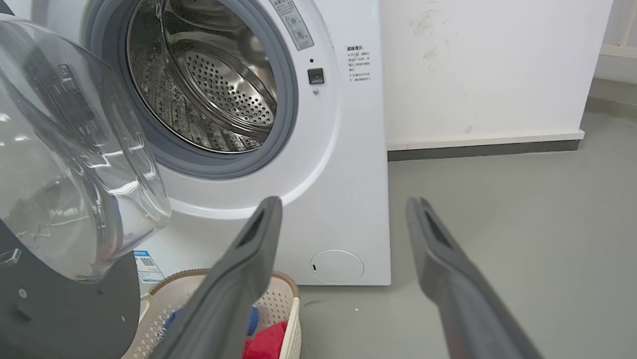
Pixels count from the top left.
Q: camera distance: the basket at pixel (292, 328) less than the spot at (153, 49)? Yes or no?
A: Yes.
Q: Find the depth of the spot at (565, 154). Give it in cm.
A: Along the camera's viewing axis, the spot at (565, 154) is 101.8 cm out.
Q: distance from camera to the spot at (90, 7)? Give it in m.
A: Seen from the camera, the spot at (90, 7) lies at a depth of 0.469 m.
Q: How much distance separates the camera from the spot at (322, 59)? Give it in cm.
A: The spot at (322, 59) lies at roughly 45.0 cm from the camera.
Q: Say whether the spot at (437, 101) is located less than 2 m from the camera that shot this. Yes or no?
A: Yes.
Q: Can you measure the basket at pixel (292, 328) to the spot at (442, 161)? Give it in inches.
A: Straight-line distance, the basket at pixel (292, 328) to the spot at (442, 161): 33.7 in.
